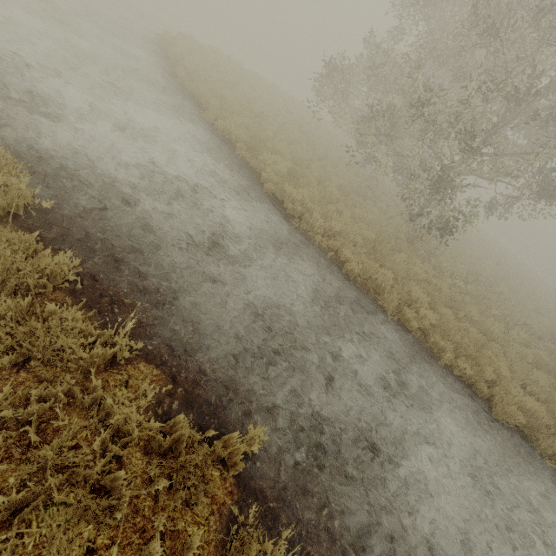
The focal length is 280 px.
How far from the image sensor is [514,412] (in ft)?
23.5

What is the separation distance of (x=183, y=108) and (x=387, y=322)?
10.6 metres

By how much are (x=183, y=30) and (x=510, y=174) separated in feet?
94.0

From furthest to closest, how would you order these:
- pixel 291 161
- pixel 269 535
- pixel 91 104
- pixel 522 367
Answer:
pixel 291 161 > pixel 522 367 > pixel 91 104 > pixel 269 535

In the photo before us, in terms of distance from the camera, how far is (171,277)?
4.68 m

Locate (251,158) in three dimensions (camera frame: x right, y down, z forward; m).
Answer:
(-0.99, -4.45, 10.36)

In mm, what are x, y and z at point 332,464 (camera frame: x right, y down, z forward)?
(768, 2634, 3930)

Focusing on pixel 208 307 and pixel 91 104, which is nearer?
pixel 208 307

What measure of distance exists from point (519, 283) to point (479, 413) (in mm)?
22531

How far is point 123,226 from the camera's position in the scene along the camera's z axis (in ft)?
16.0

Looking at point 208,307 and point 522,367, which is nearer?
point 208,307

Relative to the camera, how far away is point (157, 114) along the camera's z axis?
360 inches

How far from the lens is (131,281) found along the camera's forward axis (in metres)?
4.18

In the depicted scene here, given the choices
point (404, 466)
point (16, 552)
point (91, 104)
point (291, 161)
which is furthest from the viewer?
point (291, 161)

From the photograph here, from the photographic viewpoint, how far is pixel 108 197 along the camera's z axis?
17.0 feet

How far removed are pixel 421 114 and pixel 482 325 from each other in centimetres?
759

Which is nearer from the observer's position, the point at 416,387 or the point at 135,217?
the point at 135,217

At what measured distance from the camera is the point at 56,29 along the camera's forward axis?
9.66m

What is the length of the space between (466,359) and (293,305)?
5.75 meters

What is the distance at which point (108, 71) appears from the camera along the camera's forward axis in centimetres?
941

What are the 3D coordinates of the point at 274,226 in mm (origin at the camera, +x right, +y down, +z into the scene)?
(-112, -1479, 7953)

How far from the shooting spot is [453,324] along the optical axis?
8.10m
